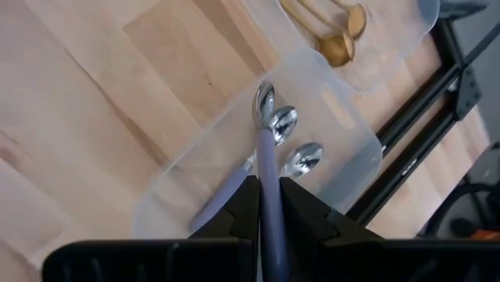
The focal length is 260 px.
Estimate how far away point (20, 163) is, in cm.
20.4
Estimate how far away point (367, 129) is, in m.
0.336
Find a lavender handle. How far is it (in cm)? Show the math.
Pixel: (233, 180)
Edge pixels: (192, 231), (244, 169)
Size in the image = √((244 − 192)² + (231 − 169)²) = 81 px
Real size ≈ 8.2 cm
Distance = focal length × real size / size in the image = 260 × 8.2 / 81 = 26.3 cm
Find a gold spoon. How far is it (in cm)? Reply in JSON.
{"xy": [332, 47], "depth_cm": 28.3}
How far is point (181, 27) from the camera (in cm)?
23.8
